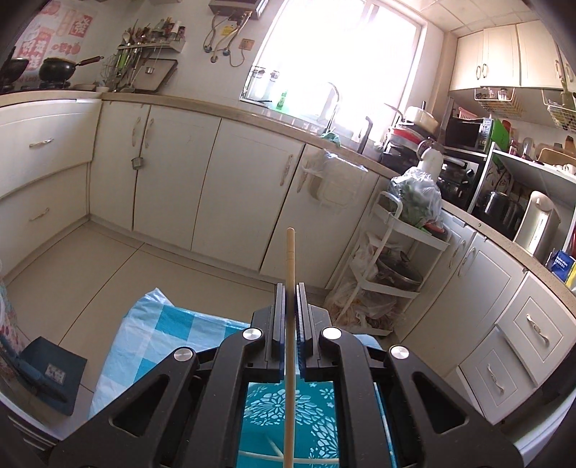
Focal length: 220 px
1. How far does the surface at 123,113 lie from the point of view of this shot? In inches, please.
Its depth is about 28.7 in.
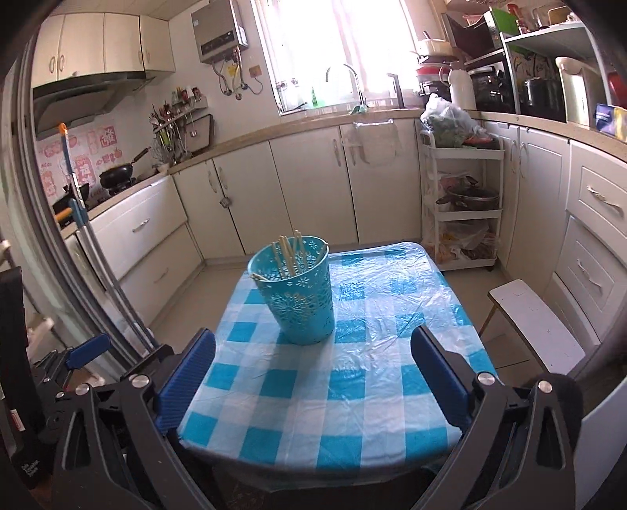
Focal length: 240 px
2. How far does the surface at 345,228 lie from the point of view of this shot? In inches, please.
Its depth is about 52.4 in.
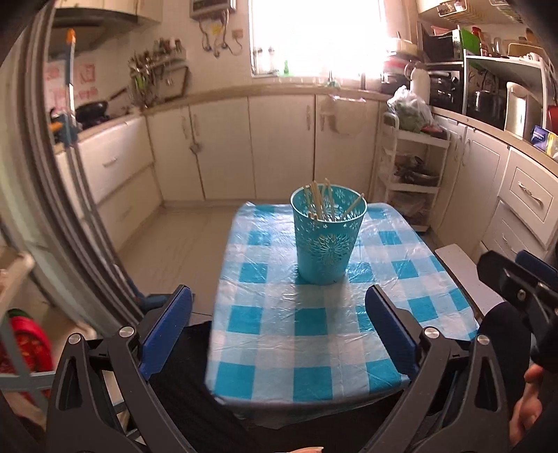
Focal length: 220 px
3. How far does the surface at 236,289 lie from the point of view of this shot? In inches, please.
Its depth is about 15.7 in.
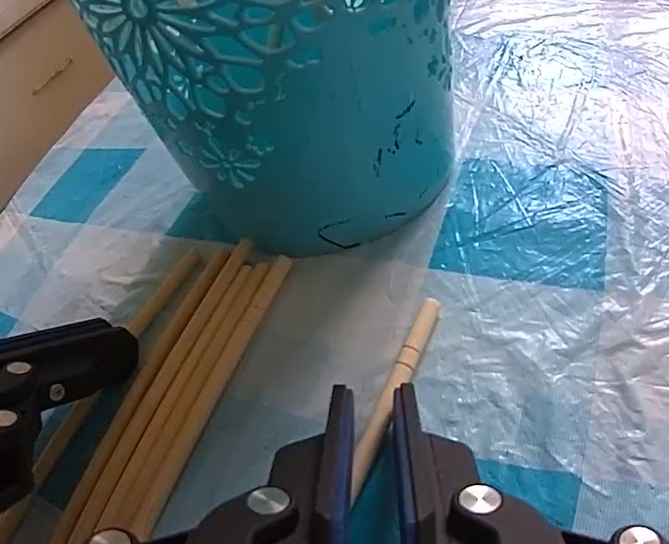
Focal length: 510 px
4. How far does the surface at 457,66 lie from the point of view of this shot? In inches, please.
Its depth is about 9.1 in.
